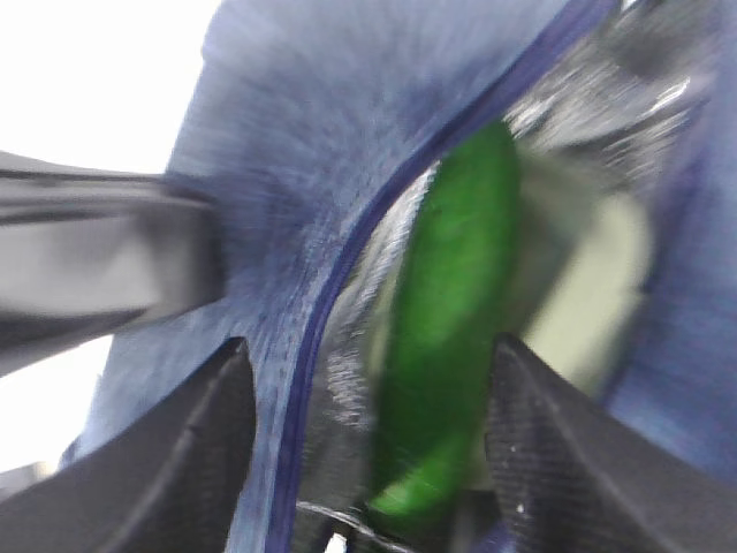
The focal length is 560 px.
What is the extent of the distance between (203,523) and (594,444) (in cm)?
6.0

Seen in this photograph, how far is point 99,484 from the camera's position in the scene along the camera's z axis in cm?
6.8

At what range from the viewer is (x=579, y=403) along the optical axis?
0.089 metres

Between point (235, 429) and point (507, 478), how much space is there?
5.1 centimetres

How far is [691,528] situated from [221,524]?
7.4cm

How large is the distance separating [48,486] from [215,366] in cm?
3.4

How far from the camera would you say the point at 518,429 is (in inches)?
3.83

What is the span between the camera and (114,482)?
0.069m

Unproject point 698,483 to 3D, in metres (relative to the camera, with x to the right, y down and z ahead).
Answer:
(0.040, 0.028, 0.069)

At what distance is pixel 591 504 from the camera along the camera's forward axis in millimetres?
69

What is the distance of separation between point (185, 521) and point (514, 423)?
0.182ft

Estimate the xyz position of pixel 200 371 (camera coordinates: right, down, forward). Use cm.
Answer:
(-3.0, 2.0, 9.9)

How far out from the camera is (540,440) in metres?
0.088

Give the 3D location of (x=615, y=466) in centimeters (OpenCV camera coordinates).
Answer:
(3.1, 2.7, 7.2)

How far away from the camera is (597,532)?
0.222 feet

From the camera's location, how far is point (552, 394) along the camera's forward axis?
0.299ft

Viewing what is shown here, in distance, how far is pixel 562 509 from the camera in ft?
0.259
